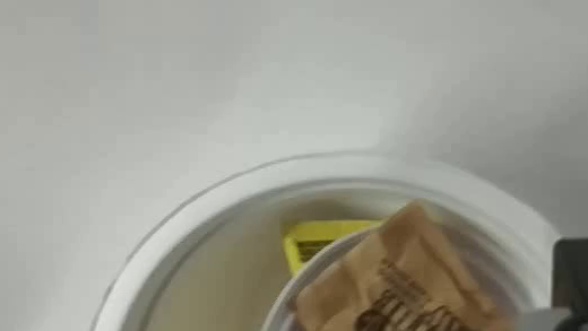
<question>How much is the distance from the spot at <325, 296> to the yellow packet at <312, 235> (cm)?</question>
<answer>2.8 centimetres</answer>
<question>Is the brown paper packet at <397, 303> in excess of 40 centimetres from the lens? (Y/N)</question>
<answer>N</answer>
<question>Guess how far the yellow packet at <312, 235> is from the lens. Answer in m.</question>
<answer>0.253 metres</answer>
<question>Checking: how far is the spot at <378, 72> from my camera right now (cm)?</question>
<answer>26.5 centimetres</answer>
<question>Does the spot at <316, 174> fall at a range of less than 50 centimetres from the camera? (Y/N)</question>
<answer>Y</answer>
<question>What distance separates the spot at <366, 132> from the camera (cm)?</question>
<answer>27.0 centimetres</answer>
